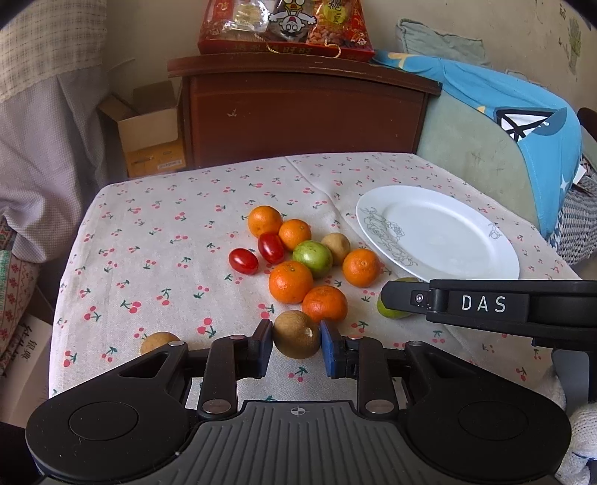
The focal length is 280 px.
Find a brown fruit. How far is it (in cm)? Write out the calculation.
Position in the image: (297, 334)
Opposite edges: (296, 310), (296, 359)
Span in the image = 359 - 310 = 49 px
Actual span ~ 2.6 cm
Distance from the camera = focal length * actual span / span in the image = 280 * 2.6 / 49 = 14.9 cm
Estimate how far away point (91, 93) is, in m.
0.35
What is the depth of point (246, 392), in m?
0.15
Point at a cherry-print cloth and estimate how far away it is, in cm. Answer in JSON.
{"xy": [157, 239], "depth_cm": 25.1}
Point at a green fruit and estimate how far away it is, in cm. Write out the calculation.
Position in the image: (312, 258)
Opposite edges: (299, 244), (329, 270)
Span in the image = sqrt((329 - 299)**2 + (270 - 244)**2) = 40 px
Actual span ~ 3.2 cm
Distance from the camera = focal length * actual span / span in the image = 280 * 3.2 / 40 = 22.4 cm
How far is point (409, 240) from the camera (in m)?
0.28
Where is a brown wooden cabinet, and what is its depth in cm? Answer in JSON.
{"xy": [299, 112], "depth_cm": 40.5}
